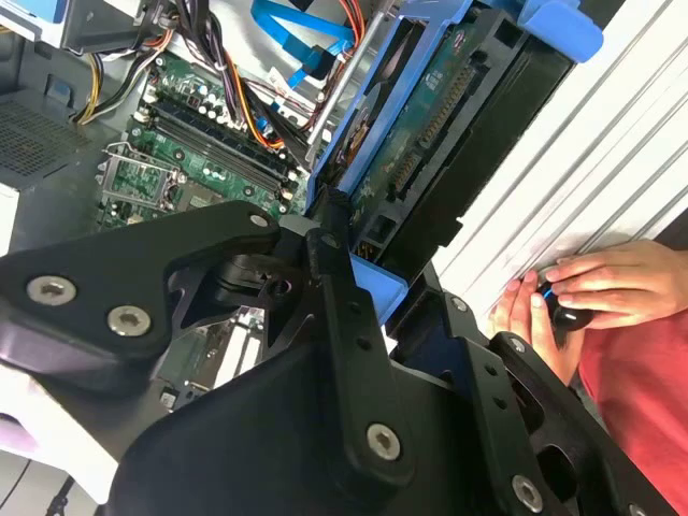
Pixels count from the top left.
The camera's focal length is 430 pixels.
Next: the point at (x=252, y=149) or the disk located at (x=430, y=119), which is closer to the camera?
the disk located at (x=430, y=119)
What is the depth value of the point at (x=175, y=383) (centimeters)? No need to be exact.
40 cm
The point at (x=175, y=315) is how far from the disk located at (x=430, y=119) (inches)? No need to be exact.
3 in
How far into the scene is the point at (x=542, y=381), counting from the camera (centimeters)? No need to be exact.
11 cm
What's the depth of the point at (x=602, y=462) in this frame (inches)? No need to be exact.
3 in
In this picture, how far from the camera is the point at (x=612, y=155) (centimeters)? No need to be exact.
43 cm
